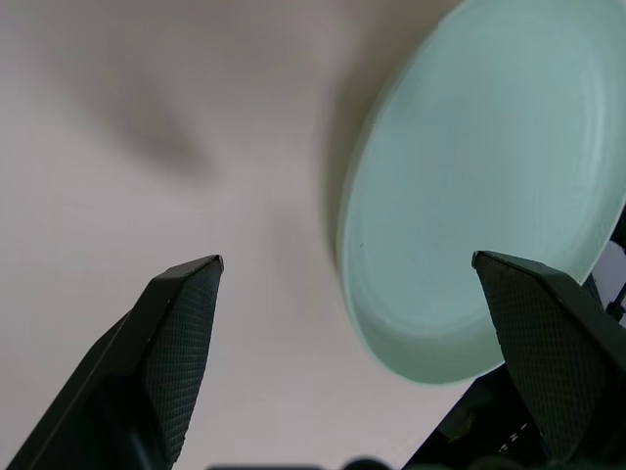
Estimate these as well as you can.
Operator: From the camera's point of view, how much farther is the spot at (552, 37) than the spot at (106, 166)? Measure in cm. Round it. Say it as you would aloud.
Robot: five centimetres
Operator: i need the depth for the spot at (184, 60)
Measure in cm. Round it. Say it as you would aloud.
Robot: twelve centimetres
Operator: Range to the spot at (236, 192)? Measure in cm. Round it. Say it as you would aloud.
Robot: fourteen centimetres
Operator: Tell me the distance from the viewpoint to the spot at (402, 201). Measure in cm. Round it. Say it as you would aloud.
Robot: seventeen centimetres
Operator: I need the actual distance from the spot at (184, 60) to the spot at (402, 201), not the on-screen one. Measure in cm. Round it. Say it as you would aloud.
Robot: ten centimetres
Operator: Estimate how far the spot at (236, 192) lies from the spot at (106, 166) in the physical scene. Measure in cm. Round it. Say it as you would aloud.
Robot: four centimetres
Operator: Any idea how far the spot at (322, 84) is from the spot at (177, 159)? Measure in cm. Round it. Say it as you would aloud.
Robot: six centimetres
